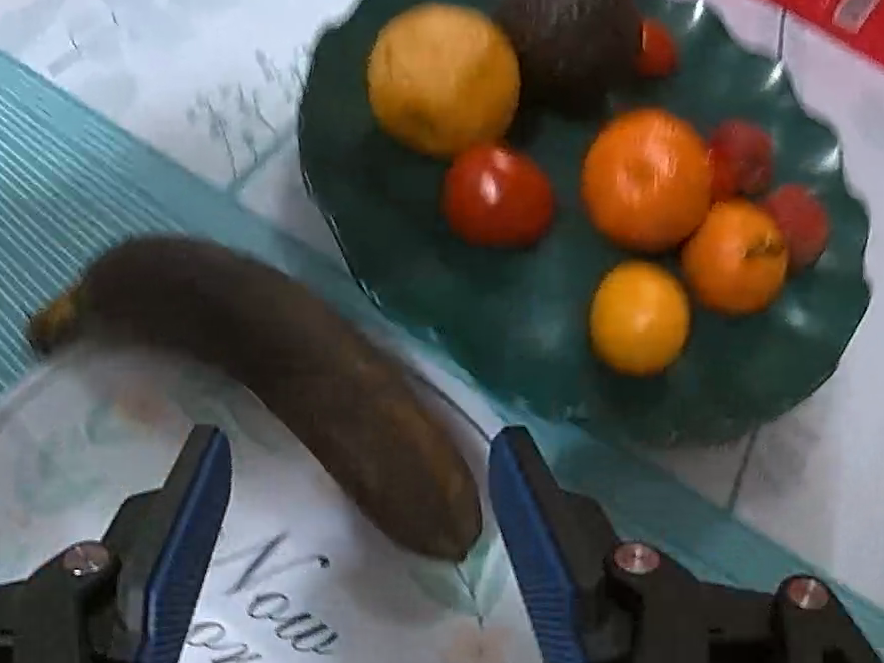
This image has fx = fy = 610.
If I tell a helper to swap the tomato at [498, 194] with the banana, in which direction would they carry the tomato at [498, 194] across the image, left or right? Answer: left
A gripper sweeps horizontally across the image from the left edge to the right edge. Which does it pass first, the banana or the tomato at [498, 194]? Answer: the banana
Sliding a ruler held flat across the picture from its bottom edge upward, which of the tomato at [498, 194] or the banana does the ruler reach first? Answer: the banana
